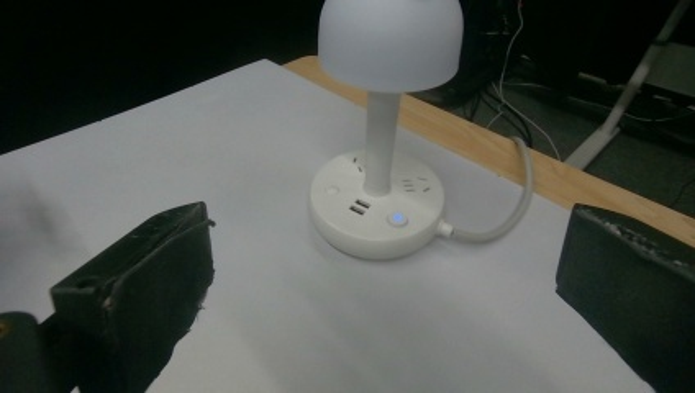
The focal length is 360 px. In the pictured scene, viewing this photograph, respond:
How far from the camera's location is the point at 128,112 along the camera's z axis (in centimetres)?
45.2

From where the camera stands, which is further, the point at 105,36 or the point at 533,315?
the point at 105,36

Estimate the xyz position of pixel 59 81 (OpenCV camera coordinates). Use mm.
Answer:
(-424, -170, 522)

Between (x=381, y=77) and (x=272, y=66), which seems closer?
(x=381, y=77)

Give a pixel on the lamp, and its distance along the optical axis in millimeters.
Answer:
(379, 140), 262 millimeters

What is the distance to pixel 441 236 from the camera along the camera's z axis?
30.7 cm

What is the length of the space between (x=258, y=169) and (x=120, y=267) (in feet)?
1.044

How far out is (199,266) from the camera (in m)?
0.080

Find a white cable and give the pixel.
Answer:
(507, 228)

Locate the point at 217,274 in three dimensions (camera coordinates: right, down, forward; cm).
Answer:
(-10.2, 6.2, 28.0)

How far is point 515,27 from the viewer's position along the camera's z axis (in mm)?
1709

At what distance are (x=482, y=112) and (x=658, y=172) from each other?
2.352ft

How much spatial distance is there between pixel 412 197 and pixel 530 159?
0.543 feet

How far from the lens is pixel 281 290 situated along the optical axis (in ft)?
0.886

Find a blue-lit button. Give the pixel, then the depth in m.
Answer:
[397,220], 0.278 m

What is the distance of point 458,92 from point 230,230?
1562 mm

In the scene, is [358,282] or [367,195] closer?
[358,282]

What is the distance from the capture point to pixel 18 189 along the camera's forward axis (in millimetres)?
348

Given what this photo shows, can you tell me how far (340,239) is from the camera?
0.281 m

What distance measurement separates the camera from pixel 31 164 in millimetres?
375
